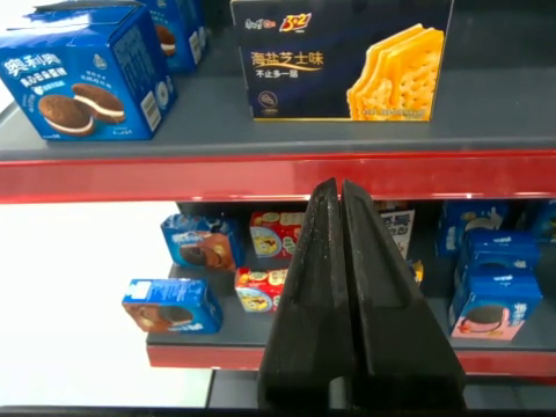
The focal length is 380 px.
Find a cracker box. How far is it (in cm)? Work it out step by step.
Location: (342, 56)
Endpoints: (242, 60), (440, 60)
Size in the image = 440 - 242 = 198 px
Actual size ≈ 12.0 cm
Distance from the camera = focal length * actual size / size in the image = 380 * 12.0 / 198 = 23.0 cm
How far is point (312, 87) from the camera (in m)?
0.237
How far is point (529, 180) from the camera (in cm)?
23.3
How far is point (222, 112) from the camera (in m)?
0.260
